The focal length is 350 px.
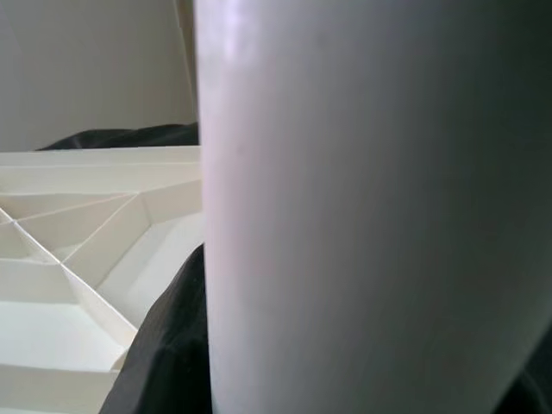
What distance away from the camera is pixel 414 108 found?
0.043m

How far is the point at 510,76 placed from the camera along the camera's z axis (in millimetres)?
42

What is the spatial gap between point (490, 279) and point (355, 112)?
0.033m

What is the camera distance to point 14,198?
0.974 feet

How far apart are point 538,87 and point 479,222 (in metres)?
0.018

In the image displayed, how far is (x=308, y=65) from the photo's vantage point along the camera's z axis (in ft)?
0.146

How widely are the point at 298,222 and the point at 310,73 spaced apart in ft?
0.067

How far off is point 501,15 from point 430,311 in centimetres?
4.0

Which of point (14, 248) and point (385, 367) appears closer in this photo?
point (385, 367)

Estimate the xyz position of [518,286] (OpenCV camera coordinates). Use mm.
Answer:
(37, 13, 54)

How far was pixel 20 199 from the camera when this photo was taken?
0.295 meters

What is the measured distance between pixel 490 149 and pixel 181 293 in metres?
0.057

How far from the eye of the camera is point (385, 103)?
1.71 inches

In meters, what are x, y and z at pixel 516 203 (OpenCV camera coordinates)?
(0.033, 0.000, 0.048)

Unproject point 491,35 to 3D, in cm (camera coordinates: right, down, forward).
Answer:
(2.5, -1.9, 4.0)

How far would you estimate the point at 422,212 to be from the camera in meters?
0.047

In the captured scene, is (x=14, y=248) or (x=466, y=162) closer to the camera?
(x=466, y=162)

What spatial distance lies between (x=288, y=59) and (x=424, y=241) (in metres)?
0.031

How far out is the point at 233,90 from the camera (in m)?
0.049

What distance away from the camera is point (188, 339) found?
6.1 cm
